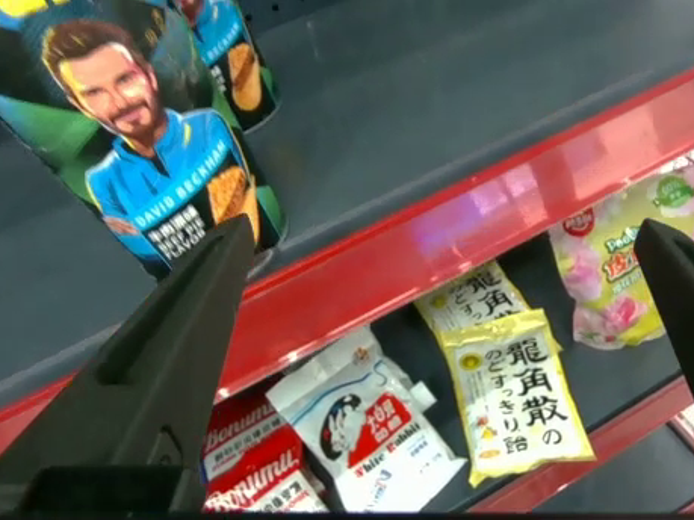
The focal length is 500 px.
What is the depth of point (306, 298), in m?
0.22
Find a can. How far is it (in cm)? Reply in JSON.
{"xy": [70, 46], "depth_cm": 14.3}
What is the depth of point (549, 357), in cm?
58.7
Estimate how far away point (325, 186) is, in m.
0.24
